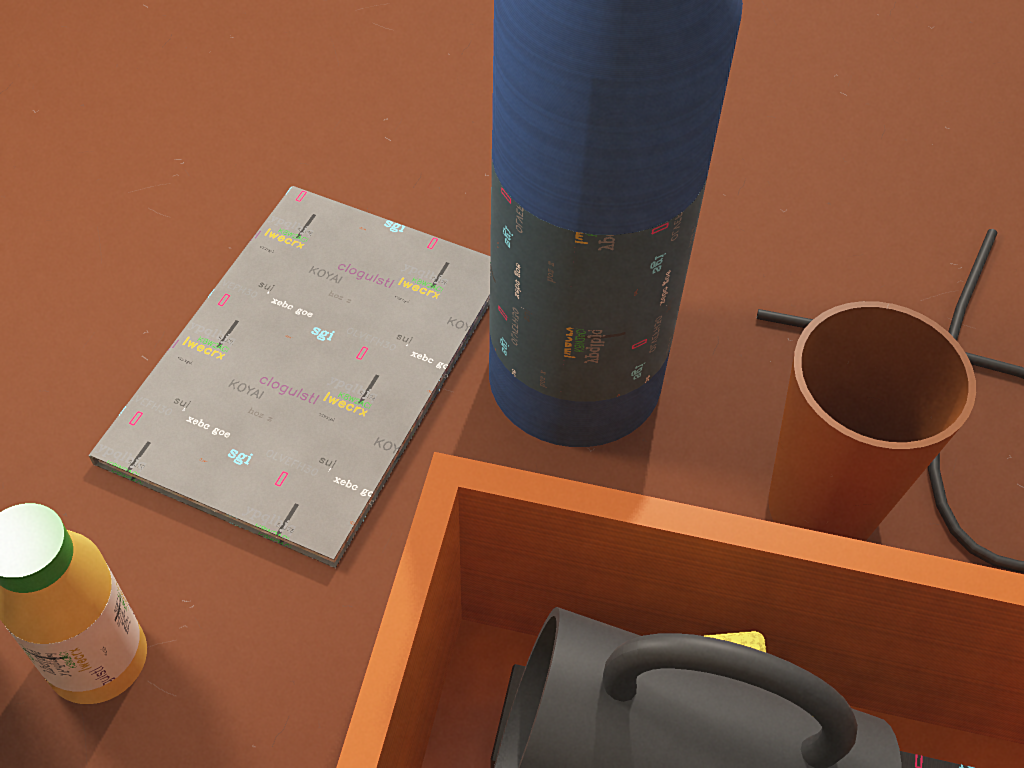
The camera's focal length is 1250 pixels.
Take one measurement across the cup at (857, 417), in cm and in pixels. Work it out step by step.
Physical size ~ 6.6 cm
Opposite edges: (785, 403), (951, 437)
Apparent size = sqrt((951 - 785)**2 + (437 - 403)**2) = 169 px
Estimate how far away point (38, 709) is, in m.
0.528
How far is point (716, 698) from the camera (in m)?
0.377
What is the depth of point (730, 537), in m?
0.447
